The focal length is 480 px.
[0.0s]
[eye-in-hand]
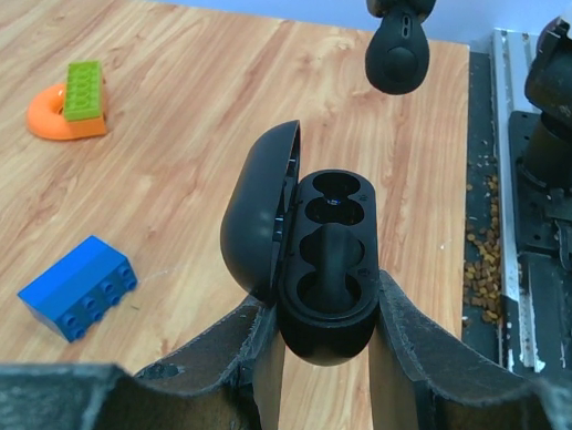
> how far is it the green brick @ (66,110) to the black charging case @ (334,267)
Approximately 450 mm.
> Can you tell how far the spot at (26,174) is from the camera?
471 mm.
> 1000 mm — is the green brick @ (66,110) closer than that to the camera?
Yep.
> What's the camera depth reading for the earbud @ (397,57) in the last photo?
Roughly 112 mm.
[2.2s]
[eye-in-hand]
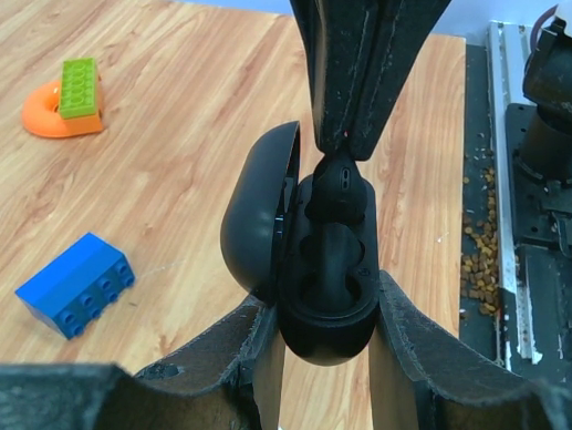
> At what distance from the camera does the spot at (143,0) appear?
I'd estimate 711 mm.
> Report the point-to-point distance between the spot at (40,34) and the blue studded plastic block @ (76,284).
That's roughly 448 mm.
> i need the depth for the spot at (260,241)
104 mm from the camera.
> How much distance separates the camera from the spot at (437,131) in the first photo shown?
505 mm or so.
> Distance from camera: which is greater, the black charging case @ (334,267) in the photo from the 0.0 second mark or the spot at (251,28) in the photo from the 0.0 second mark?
The spot at (251,28) in the photo from the 0.0 second mark is further away.
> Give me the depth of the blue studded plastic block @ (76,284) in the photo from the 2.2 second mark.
Looks like 344 mm.
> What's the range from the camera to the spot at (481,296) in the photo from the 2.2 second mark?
376 mm, roughly.
